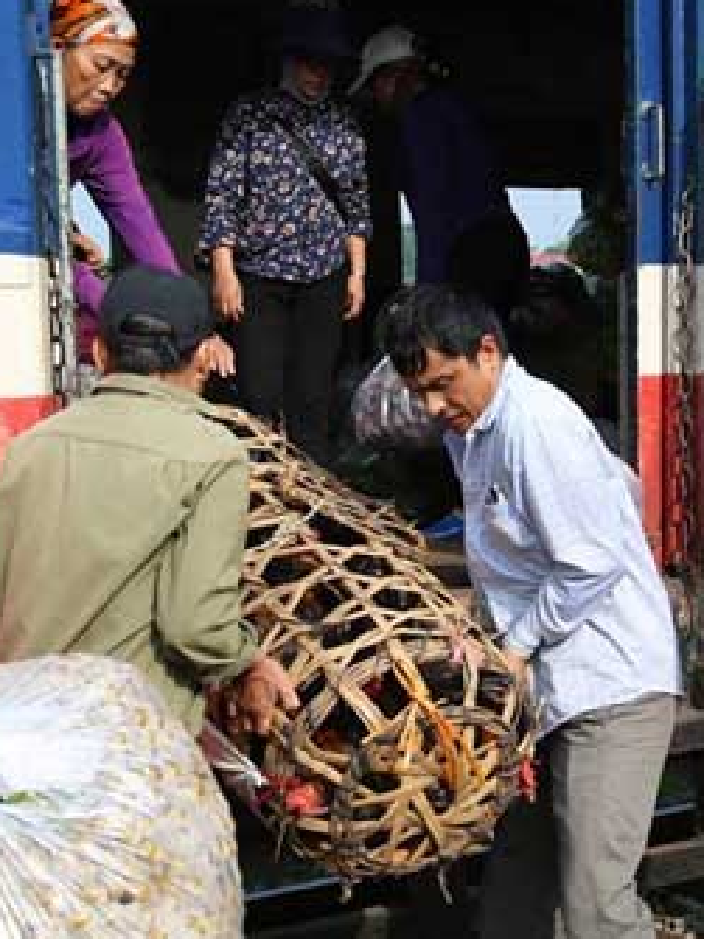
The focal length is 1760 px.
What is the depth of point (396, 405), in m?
5.176
